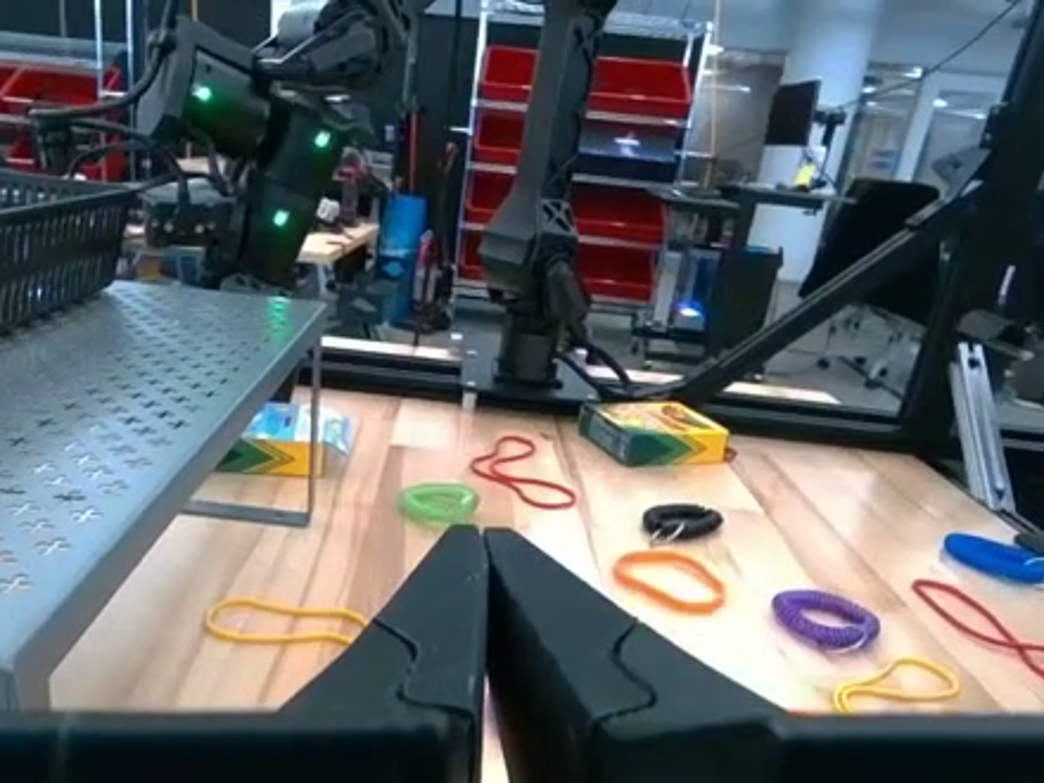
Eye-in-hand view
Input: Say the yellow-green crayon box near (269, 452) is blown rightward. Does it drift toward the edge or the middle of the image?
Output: The middle.
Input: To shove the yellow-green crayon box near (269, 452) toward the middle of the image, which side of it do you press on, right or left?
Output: Left.
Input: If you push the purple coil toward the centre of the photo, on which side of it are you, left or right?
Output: Right.
